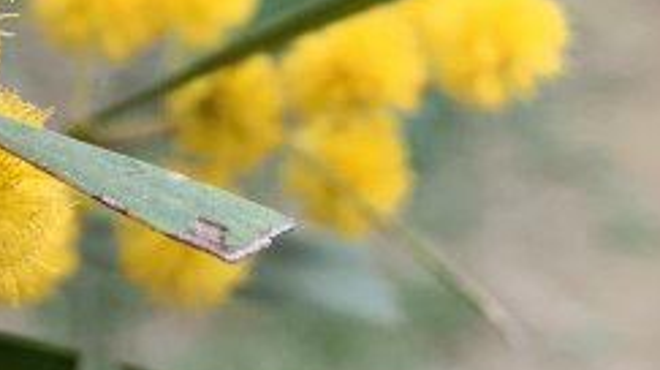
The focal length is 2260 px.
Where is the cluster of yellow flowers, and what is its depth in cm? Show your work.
Location: (297, 85)
Endpoints: (47, 36), (558, 69)
Size in the image = sqrt((558 - 47)**2 + (69 - 36)**2) = 512 px
True size ~ 3.8 cm
Distance from the camera = focal length * true size / size in the image = 2260 * 3.8 / 512 = 16.8 cm
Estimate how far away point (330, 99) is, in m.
0.167
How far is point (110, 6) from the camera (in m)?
0.170
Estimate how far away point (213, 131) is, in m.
0.165
